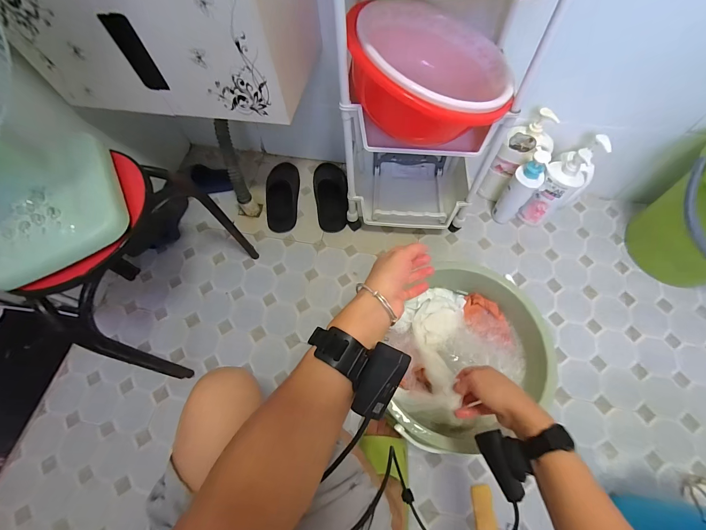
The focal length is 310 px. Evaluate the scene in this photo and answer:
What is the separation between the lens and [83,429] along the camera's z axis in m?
0.754

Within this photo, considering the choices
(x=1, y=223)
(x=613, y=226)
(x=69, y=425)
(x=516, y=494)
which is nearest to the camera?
(x=516, y=494)

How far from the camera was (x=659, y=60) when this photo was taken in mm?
846

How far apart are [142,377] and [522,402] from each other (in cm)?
88.9

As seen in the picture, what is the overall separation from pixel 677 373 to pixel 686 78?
77.6 cm

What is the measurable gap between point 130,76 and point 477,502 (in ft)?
3.776

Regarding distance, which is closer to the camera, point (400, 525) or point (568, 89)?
point (400, 525)

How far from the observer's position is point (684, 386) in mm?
762

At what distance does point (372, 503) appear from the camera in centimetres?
33.3

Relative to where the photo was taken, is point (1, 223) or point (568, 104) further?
point (568, 104)

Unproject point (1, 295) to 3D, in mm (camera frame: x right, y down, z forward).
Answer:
(-930, 81, 822)

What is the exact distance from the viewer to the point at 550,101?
101.9cm

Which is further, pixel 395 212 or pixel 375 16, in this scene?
pixel 395 212

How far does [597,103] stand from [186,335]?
142.0cm

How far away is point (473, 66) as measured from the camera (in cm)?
64.5

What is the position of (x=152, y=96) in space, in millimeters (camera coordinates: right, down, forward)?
(-431, -361, 667)

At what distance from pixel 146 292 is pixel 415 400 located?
81.7 centimetres

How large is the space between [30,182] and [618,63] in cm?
138.8

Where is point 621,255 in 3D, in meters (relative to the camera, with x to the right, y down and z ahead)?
(0.784, -0.029, 0.907)

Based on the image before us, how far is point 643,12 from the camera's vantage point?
31.76 inches

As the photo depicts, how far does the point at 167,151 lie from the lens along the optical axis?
1080mm

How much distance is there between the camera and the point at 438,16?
62.0 cm

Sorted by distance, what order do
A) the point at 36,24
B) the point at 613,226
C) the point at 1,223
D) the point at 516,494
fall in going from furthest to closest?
1. the point at 613,226
2. the point at 36,24
3. the point at 1,223
4. the point at 516,494
